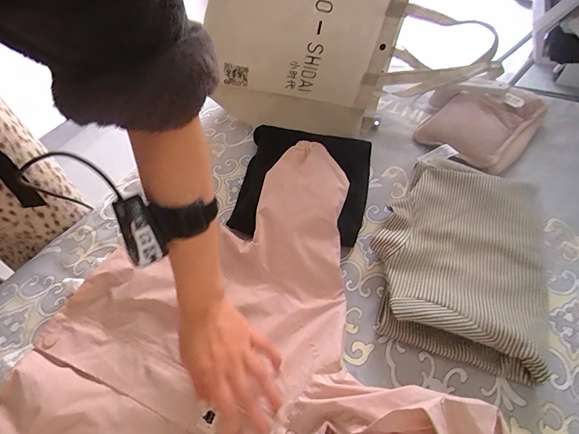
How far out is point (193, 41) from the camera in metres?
0.267

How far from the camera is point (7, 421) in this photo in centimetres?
37.8

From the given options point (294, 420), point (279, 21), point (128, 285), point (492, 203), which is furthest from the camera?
point (279, 21)

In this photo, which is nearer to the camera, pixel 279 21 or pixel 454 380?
pixel 454 380

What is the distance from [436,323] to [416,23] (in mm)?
690

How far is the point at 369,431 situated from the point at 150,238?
0.995ft

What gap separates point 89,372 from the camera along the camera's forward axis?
0.419 meters

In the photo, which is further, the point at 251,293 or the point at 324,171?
the point at 324,171

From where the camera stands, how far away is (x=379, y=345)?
0.447m

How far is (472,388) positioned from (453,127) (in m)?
0.459

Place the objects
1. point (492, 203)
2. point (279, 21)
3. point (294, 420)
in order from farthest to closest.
point (279, 21), point (492, 203), point (294, 420)

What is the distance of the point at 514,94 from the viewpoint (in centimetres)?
65.2

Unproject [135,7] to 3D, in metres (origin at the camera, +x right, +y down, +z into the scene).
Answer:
(-0.105, -0.143, 0.224)

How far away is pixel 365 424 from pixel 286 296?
0.186m

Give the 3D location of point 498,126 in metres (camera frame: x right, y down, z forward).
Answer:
(0.399, -0.173, 0.628)

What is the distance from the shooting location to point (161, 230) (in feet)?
1.101

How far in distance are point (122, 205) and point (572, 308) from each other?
0.586 metres

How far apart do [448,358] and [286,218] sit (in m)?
0.288

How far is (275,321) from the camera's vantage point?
18.13 inches

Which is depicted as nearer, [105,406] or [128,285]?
[105,406]

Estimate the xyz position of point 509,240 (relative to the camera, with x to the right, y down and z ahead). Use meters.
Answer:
(0.332, 0.036, 0.496)

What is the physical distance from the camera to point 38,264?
0.537m

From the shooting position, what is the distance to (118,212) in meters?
0.318
